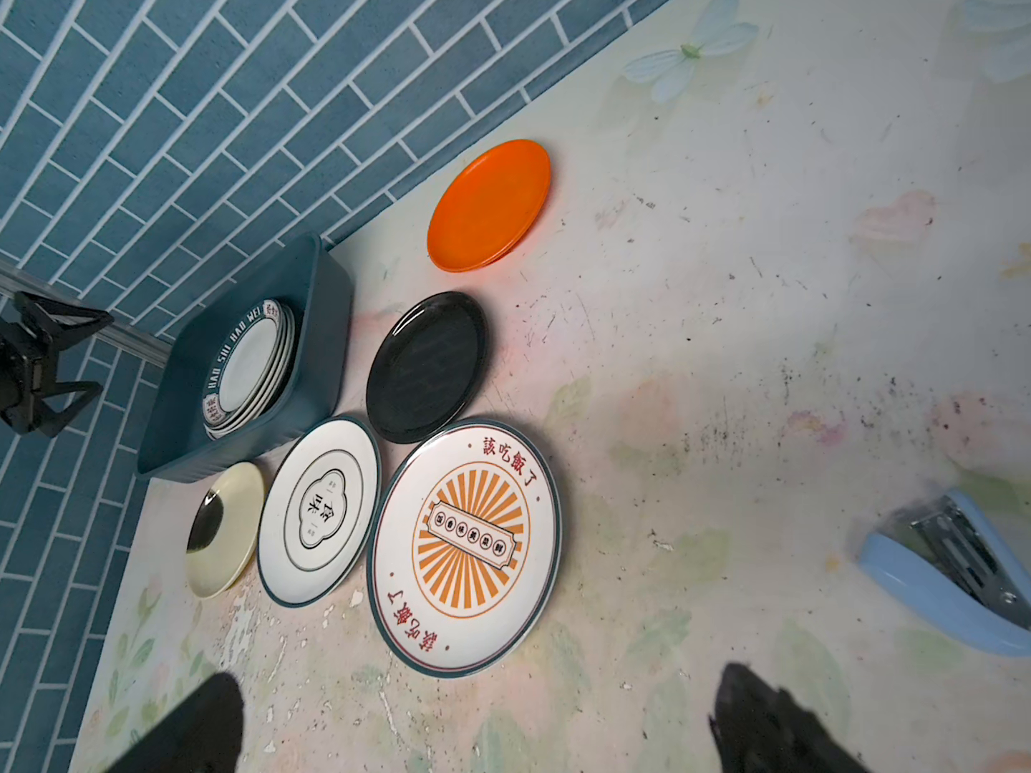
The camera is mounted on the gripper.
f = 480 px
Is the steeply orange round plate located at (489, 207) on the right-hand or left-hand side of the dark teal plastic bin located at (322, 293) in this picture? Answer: right
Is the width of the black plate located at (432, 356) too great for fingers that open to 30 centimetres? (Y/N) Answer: N
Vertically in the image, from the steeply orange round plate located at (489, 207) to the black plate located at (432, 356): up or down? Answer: down
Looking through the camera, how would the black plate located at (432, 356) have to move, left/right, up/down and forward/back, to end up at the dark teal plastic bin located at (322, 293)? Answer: 13.2 centimetres left, 7.6 centimetres up, 7.6 centimetres forward
